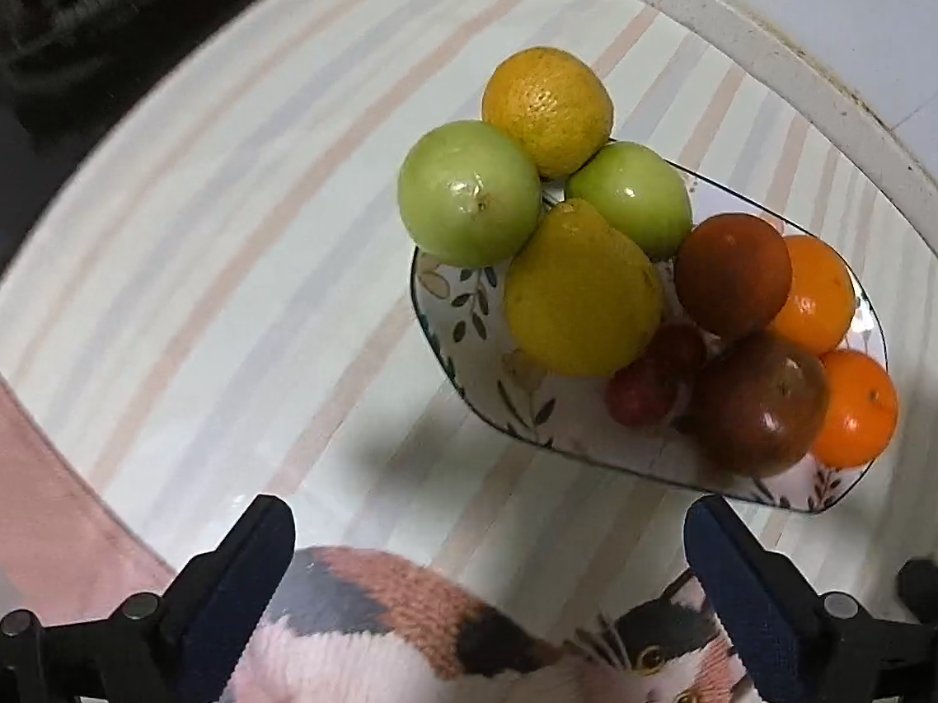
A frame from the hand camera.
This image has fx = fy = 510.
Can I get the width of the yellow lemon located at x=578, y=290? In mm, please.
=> Around 57 mm across.
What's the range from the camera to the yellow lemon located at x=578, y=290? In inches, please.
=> 6.7 in from the camera.
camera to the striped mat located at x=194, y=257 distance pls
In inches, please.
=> 8.5 in, roughly.
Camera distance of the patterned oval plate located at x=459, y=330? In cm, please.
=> About 21.0 cm from the camera.
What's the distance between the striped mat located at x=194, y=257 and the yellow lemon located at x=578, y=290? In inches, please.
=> Straight line: 7.2 in.
